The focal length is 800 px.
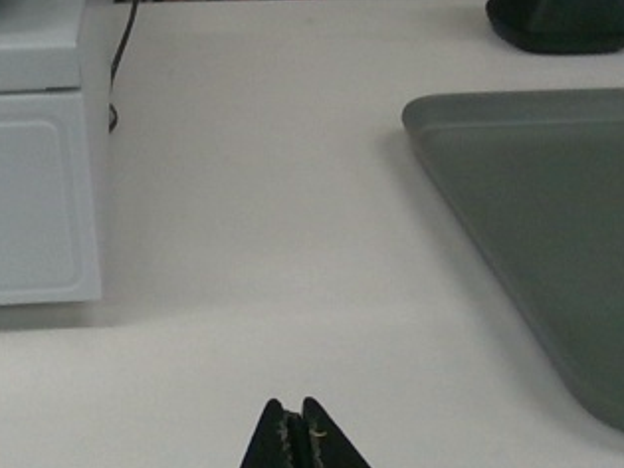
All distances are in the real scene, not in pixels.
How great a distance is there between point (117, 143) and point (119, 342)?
0.18 metres

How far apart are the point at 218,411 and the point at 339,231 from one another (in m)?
0.13

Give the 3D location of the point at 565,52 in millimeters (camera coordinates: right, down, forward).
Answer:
(183, -133, 610)

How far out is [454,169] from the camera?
1.404 feet

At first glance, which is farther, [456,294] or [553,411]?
[456,294]

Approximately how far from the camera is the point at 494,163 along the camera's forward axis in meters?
0.43

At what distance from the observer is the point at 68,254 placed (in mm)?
278

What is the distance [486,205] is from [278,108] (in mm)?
161

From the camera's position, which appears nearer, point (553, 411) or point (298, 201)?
point (553, 411)

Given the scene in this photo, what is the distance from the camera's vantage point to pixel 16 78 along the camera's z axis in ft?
0.79

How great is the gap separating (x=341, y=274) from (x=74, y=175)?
0.424ft

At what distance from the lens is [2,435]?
25.0cm

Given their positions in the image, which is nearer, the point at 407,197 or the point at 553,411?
the point at 553,411

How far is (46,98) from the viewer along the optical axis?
24.7 centimetres

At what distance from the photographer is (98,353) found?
0.946ft

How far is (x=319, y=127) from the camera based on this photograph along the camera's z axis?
1.572ft

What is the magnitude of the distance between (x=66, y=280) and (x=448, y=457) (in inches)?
5.71

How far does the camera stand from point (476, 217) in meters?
0.39

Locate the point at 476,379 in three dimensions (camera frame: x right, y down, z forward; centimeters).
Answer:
(5.7, 5.2, 29.1)

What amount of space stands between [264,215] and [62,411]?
0.15m

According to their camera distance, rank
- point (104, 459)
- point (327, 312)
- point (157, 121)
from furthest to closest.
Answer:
point (157, 121), point (327, 312), point (104, 459)

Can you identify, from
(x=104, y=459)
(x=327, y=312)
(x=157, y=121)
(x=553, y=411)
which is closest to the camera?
(x=104, y=459)

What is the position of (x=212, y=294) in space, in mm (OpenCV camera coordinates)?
(-41, 25, 326)
